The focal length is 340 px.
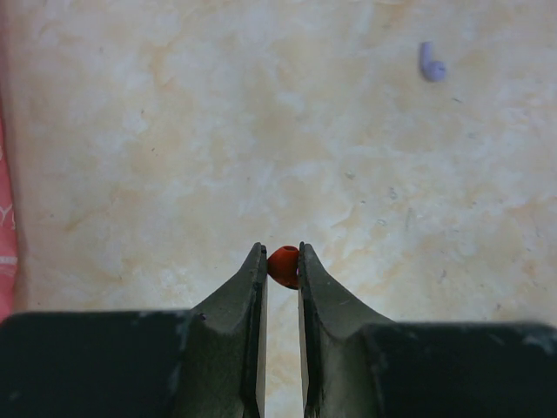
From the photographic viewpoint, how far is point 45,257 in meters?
0.288

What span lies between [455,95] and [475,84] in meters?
0.018

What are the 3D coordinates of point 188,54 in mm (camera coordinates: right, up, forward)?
(-77, 126, 276)

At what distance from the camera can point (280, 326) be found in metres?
0.287

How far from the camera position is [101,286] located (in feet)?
0.947

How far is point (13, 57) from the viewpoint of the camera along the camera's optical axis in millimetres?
279

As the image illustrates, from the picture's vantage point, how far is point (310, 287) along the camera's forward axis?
9.6 cm

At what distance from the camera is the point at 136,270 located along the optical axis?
0.287 meters

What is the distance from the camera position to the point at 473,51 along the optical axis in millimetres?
270

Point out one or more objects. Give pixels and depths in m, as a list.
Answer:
- orange-red earbud (283, 266): 0.140 m

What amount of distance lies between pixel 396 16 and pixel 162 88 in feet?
0.649

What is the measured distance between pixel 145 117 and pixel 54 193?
102 millimetres

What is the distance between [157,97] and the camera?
27.8 cm

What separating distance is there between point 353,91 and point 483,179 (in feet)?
0.422

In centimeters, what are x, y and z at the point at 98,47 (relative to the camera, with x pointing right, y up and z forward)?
(-15.2, 13.3, 27.7)
